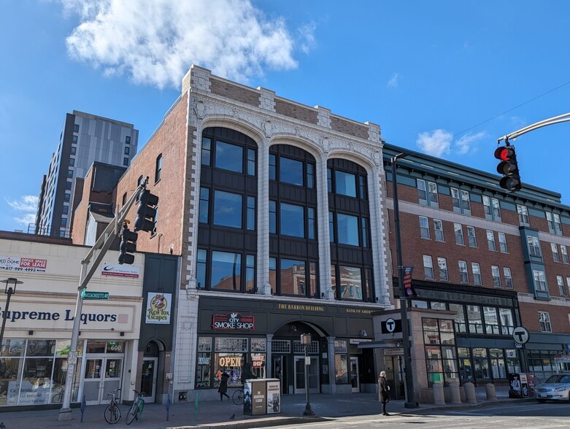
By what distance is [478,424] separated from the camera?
15.7m

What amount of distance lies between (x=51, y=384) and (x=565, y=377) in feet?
83.6

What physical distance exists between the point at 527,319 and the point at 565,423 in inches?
1087

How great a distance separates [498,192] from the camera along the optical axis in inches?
1690

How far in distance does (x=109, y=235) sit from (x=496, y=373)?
1266 inches

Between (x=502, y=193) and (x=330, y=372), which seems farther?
(x=502, y=193)

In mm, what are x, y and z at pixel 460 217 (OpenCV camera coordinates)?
(14511, 272, 39938)

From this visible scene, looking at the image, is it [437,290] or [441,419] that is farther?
[437,290]

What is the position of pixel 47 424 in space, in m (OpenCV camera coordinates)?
(-8.11, 7.18, 16.44)

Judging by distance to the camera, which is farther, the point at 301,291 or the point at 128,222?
the point at 301,291

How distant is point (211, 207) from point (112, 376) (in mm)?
10202

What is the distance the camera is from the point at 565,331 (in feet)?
141

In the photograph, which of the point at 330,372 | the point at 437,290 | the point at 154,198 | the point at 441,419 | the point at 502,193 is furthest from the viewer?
the point at 502,193

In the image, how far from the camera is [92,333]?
76.6ft

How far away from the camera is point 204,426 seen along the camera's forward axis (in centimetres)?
1584

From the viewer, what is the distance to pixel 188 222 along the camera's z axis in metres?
26.5

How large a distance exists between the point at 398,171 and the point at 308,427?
2522 cm

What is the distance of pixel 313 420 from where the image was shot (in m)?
18.0

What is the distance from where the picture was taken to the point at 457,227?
3962 centimetres

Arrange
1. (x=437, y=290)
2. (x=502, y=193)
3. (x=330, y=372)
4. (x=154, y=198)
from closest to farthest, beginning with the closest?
1. (x=154, y=198)
2. (x=330, y=372)
3. (x=437, y=290)
4. (x=502, y=193)

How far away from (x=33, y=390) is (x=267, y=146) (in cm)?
1816

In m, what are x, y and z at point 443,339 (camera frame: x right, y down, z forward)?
(8.70, 6.88, 26.48)

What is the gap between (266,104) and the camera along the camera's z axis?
102ft
